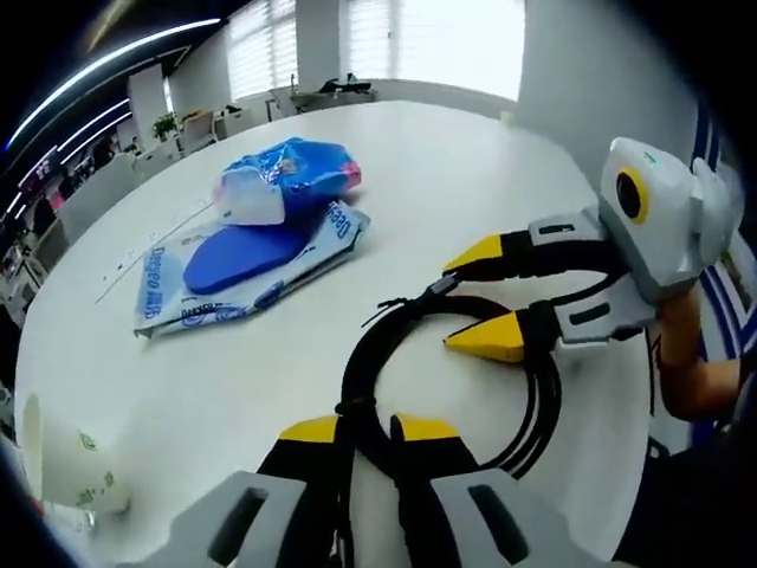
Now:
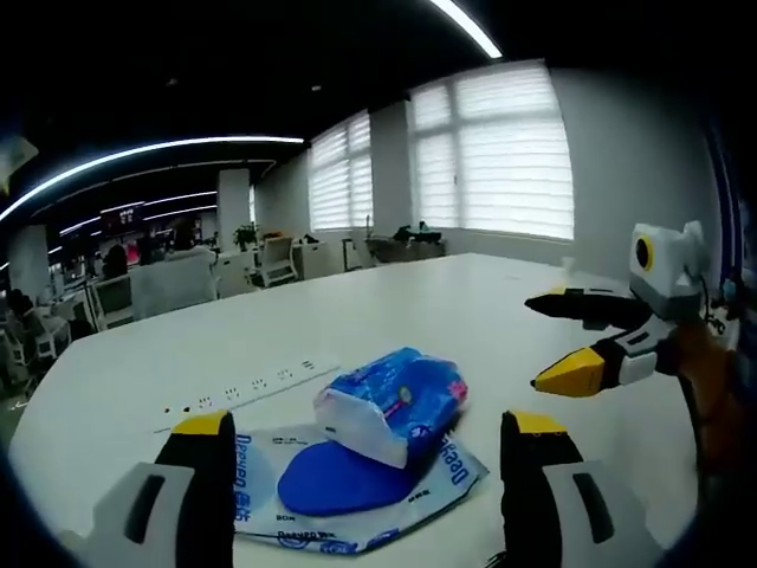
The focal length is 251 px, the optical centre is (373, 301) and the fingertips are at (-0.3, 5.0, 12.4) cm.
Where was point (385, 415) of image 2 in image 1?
[266, 177]
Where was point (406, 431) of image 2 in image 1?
[282, 184]
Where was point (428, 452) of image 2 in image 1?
[313, 213]
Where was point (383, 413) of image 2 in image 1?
[264, 175]
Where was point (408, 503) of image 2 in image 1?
[296, 261]
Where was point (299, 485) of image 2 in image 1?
[201, 268]
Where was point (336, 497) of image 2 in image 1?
[230, 268]
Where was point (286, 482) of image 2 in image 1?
[190, 269]
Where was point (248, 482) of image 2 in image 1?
[162, 283]
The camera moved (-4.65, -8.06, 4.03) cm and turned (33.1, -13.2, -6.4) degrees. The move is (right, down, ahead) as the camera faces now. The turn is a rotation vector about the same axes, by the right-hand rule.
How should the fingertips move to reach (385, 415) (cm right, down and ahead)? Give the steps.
Same point in image 1: (266, 177)
Lens distortion: too large to triangulate
Estimated depth: about 17.9 cm
Right of the camera: about 0.9 cm
Down from the camera: about 8.7 cm
Offset = (right, down, depth) - fingertips = (0.9, 8.7, 17.9) - (-0.3, 5.0, 12.4) = (1.2, 3.7, 5.5) cm
Would the fingertips close on that exact spot? no
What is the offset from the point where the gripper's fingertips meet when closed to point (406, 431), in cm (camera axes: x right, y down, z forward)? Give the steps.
Same point in image 1: (282, 184)
Lens distortion: too large to triangulate
Estimated depth: about 16.9 cm
Right of the camera: about 2.4 cm
Down from the camera: about 9.7 cm
Offset = (right, down, depth) - fingertips = (2.4, 9.7, 16.9) - (-0.3, 5.0, 12.4) = (2.7, 4.7, 4.5) cm
Would the fingertips close on that exact spot? no
